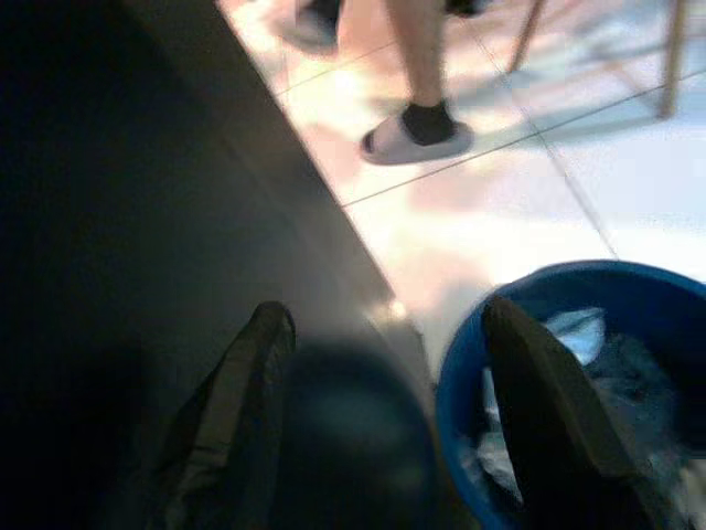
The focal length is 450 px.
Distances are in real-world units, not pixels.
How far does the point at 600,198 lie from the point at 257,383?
0.834 metres

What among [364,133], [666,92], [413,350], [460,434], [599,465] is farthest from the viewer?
[364,133]

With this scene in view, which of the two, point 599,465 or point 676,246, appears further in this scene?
point 676,246

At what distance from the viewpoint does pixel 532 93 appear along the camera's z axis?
94.6 cm

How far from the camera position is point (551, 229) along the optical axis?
2.555 feet

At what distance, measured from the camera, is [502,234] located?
2.658 ft

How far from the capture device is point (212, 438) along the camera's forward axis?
66mm

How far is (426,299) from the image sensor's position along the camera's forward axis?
0.802 m

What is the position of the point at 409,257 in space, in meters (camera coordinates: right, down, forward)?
(0.102, -0.015, 0.857)

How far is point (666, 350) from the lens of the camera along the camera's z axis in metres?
0.492

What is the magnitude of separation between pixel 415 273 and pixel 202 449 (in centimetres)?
78.3

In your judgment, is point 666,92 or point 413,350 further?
point 666,92

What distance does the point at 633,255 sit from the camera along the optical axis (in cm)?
70.3

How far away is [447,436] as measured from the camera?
0.402m

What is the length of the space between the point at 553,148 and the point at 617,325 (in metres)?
0.467

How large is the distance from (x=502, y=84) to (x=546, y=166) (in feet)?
0.845

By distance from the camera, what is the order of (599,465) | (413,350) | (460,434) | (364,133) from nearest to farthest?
(599,465)
(460,434)
(413,350)
(364,133)

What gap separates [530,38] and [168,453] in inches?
43.33

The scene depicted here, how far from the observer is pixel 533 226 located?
2.604 feet

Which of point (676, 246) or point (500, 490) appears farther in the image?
point (676, 246)

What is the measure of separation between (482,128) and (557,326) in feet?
1.875

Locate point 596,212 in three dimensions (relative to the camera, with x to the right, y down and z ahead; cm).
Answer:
(40.8, -9.1, 76.2)

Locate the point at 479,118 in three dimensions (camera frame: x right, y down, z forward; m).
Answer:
(0.264, -0.316, 0.964)
